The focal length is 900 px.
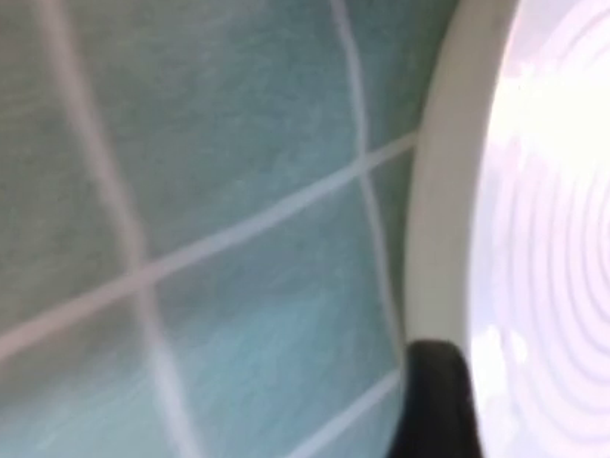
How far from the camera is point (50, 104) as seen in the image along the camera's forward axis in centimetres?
11.7

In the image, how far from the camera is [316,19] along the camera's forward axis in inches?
5.92

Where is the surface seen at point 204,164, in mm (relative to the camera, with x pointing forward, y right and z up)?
(136, -15, 10)

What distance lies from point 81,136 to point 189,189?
20 millimetres

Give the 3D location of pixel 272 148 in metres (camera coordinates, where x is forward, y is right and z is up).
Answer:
(0.146, -0.005, 0.013)

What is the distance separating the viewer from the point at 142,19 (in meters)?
0.125

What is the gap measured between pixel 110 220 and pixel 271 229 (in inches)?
1.23

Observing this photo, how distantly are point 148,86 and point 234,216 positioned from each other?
0.084 ft

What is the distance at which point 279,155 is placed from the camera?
0.147m

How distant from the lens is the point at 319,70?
0.152m

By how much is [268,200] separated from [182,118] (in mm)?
22

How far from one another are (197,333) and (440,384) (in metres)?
0.049

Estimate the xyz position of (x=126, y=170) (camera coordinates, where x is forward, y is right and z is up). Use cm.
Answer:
(12.6, -2.5, 0.8)

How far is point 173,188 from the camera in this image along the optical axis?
132 mm

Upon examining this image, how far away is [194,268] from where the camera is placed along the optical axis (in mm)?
136

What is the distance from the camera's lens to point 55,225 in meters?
0.119

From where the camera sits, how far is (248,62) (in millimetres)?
141

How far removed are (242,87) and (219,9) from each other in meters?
0.013
